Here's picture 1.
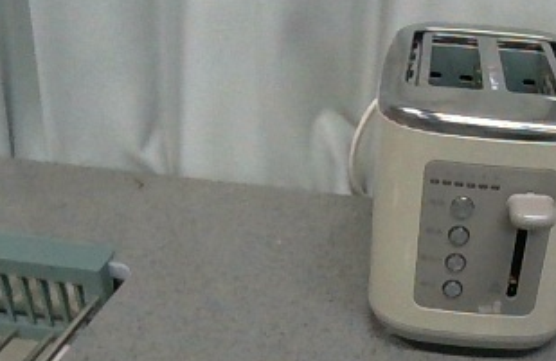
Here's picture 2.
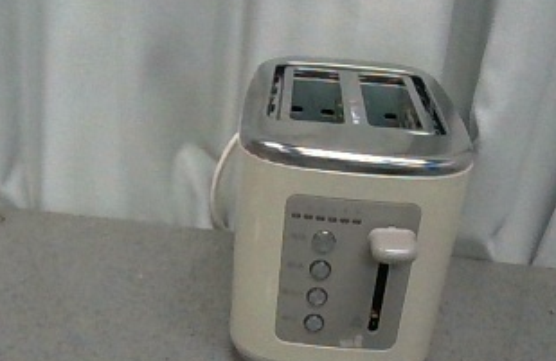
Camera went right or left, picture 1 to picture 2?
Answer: right
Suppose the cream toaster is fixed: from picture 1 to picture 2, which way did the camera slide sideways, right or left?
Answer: right
